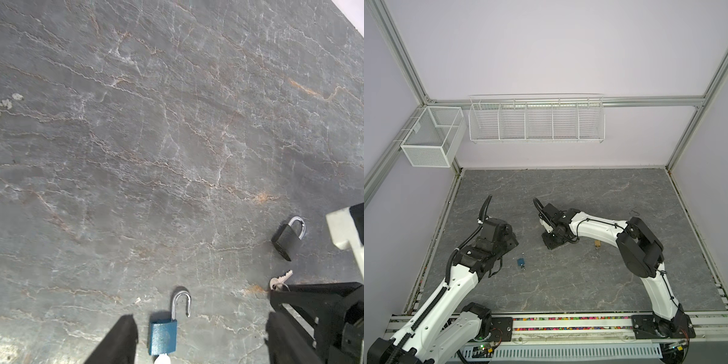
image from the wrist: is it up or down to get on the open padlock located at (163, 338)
down
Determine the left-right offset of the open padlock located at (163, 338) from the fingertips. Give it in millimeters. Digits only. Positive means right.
-29
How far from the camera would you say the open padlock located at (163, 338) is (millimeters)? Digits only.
204
